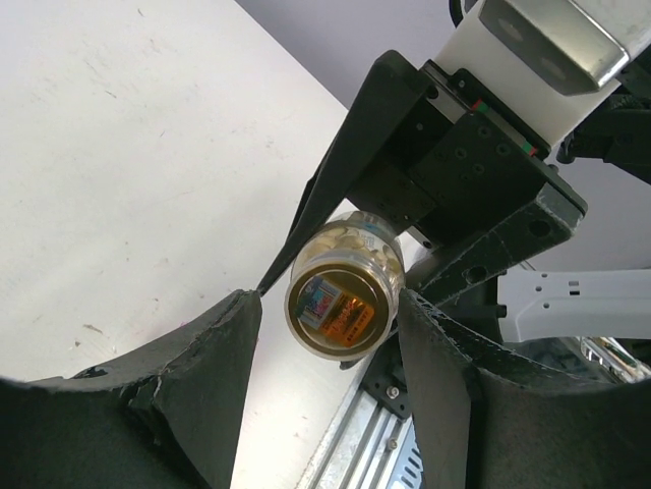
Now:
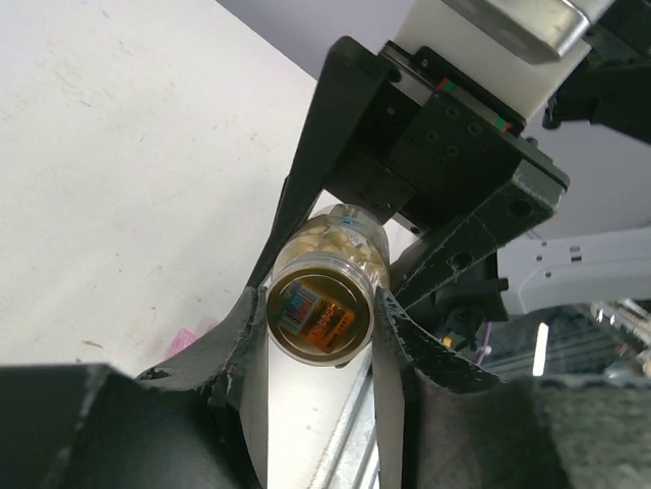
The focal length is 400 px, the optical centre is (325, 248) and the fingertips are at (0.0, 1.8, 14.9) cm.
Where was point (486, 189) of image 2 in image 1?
[508, 208]
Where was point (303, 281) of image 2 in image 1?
[325, 276]
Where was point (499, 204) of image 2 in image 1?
[520, 222]
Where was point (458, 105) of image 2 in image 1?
[490, 125]
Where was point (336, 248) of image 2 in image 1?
[355, 250]
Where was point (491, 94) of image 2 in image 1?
[521, 119]
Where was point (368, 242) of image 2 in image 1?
[386, 248]
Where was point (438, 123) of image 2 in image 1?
[468, 141]
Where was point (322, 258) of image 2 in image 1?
[347, 255]
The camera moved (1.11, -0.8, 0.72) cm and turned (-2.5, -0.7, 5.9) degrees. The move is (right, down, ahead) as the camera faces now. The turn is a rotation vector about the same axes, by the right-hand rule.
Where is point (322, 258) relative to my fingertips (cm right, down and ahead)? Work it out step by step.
Same point in image 1: (347, 255)
Lens distortion: small
Corrected for the turn = (347, 255) rotated by (2.5, 0.7, -5.9) degrees = (352, 235)
Parallax in x = 352 - 322 = 30 px
Pixels from centre = 352 - 325 = 27 px
Depth = (focal length * move right - pixels from centre * move ahead) / parallax = (400 * 1.11 - 27 * 0.72) / 30 = (444 - 19.44) / 30 = 424.56 / 30 = 14.2 cm
Right of the camera = (x - centre x) * depth / focal length = (322 - 325) * 14.2 / 400 = -0.1 cm
Down from the camera = (y - centre y) * depth / focal length = (258 - 248) * 14.2 / 400 = 0.4 cm
From the fingertips = (right, down, depth) - fingertips = (-0.1, 0.4, 14.2) - (0.0, 1.8, 14.9) = (-0.1, -1.4, -0.7) cm
Would the fingertips close on that exact spot? maybe
